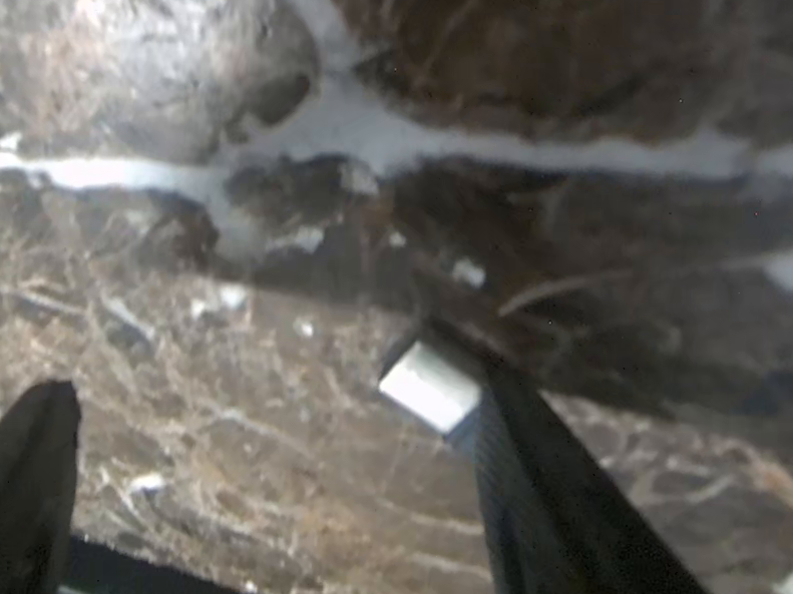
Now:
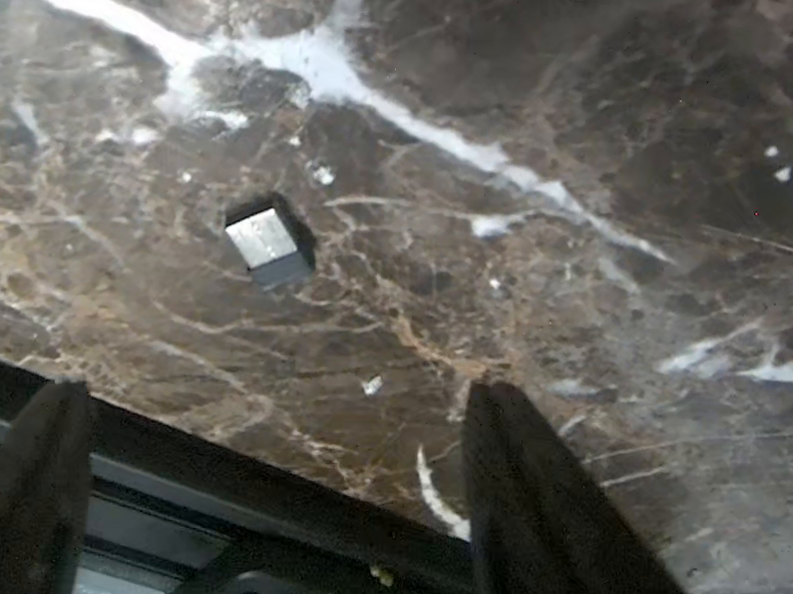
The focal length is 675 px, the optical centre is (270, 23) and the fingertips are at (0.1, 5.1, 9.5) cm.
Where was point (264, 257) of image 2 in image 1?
[452, 415]
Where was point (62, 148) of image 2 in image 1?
[171, 336]
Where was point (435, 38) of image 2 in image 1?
[477, 20]
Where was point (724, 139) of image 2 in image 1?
out of view
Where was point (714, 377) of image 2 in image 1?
out of view
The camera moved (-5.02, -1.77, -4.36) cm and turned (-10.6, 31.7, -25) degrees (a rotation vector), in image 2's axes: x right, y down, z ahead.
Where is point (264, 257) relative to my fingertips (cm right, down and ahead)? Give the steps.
In image 1: (452, 415)
Lens distortion: small
With the camera's turn undone = (452, 415) rotated by (10.6, -31.7, 25) degrees = (-77, 241)
Shift in x = -77 - 264 = -341 px
Pixels from centre = -77 - 270 = -347 px
Depth = (focal length * move right - pixels from centre * move ahead) / shift = (675 * (-5.02) - (-347) * (-4.36)) / (-341) = (-3388.5 - 1512.92) / (-341) = -4901.42 / (-341) = 14.4 cm
Right of the camera: about -0.1 cm
Down from the camera: about 4.7 cm
From the fingertips = (right, down, depth) - fingertips = (-0.1, 4.7, 14.4) - (0.1, 5.1, 9.5) = (-0.2, -0.4, 4.9) cm
If I closed now, would that point be between the fingertips? no
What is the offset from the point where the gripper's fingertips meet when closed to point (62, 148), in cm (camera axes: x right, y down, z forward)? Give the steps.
In image 1: (171, 336)
Lens distortion: small
With the camera's turn undone = (171, 336) rotated by (10.6, -31.7, 25) degrees = (-409, 90)
Shift in x = -409 - 62 = -471 px
Pixels from centre = -409 - 270 = -679 px
Depth = (focal length * move right - pixels from centre * move ahead) / shift = (675 * (-5.02) - (-679) * (-4.36)) / (-471) = (-3388.5 - 2960.44) / (-471) = -6348.94 / (-471) = 13.5 cm
Right of the camera: about -4.2 cm
Down from the camera: about 2.3 cm
From the fingertips = (right, down, depth) - fingertips = (-4.2, 2.3, 13.5) - (0.1, 5.1, 9.5) = (-4.3, -2.8, 4.0) cm
If I closed now, would that point be between the fingertips? no
